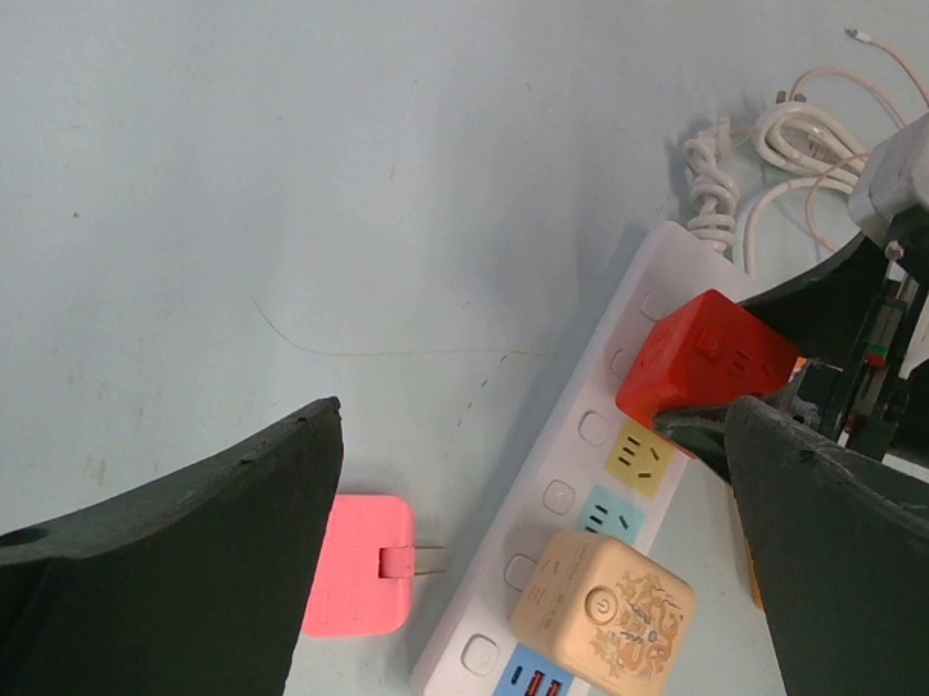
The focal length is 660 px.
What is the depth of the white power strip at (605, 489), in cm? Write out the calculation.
Physical size: about 8.0 cm
Edges: (532, 450), (660, 519)
Size in the image = sqrt((660 - 532)^2 + (519 - 450)^2) = 145 px
Distance = focal length * physical size / size in the image = 660 * 8.0 / 145 = 36.4 cm
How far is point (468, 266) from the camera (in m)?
0.391
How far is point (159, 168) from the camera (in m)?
0.346
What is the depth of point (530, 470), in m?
0.348
